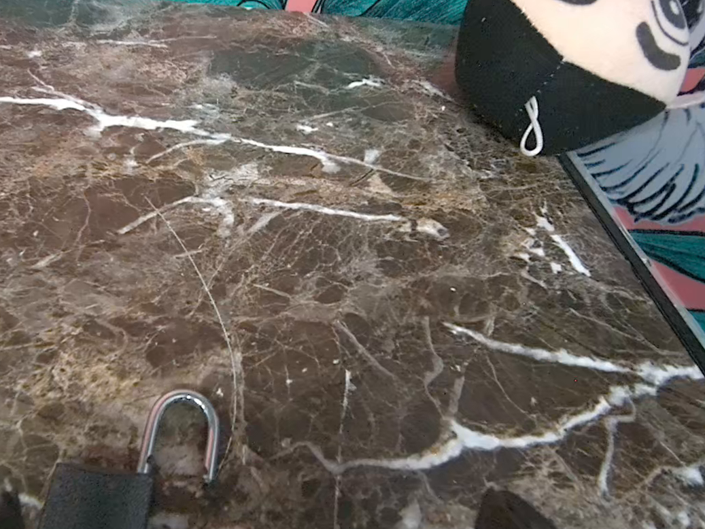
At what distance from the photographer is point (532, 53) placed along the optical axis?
0.268 meters

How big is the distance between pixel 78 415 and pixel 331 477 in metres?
0.093

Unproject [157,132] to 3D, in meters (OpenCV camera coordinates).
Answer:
(-0.111, -0.070, 0.243)

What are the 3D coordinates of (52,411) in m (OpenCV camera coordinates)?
(-0.107, 0.050, 0.145)

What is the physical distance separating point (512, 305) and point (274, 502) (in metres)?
0.143

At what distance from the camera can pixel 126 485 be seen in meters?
0.133

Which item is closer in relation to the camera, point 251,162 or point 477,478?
point 477,478

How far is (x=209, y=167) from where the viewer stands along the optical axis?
0.781ft

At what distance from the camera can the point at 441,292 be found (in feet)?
0.767

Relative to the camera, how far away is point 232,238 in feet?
0.704

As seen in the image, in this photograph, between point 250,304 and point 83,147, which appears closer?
point 250,304

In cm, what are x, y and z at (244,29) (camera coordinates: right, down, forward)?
(-8.1, -16.4, 32.9)

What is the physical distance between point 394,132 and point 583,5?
106 mm

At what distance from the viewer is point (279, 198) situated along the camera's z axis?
24.0 cm

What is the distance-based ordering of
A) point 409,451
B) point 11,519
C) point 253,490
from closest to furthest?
point 11,519
point 253,490
point 409,451

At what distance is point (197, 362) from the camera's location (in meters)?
0.174

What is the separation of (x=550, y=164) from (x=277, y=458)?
0.812 feet

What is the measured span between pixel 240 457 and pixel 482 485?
0.292 feet

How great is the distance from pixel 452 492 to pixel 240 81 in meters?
0.246

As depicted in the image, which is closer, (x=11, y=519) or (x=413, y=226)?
(x=11, y=519)

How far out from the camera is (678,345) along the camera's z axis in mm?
257

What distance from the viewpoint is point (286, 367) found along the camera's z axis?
186 mm

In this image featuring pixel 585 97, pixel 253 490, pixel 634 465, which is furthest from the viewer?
pixel 585 97
